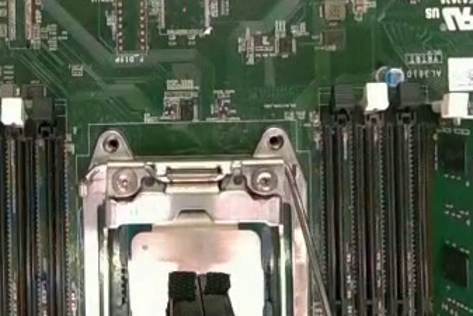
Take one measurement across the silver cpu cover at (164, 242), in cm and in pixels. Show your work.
True size ≈ 7.4 cm
Edge pixels: (84, 245), (305, 239)
Size in the image = sqrt((305 - 84)^2 + (245 - 239)^2) = 221 px
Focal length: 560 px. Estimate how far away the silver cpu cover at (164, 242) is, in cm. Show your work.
Distance = focal length * true size / size in the image = 560 * 7.4 / 221 = 18.8 cm
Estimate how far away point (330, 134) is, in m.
0.186
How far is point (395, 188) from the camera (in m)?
0.185
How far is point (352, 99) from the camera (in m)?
0.172
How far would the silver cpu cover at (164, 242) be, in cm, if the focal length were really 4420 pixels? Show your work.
Distance = focal length * true size / size in the image = 4420 * 7.4 / 221 = 148.0 cm
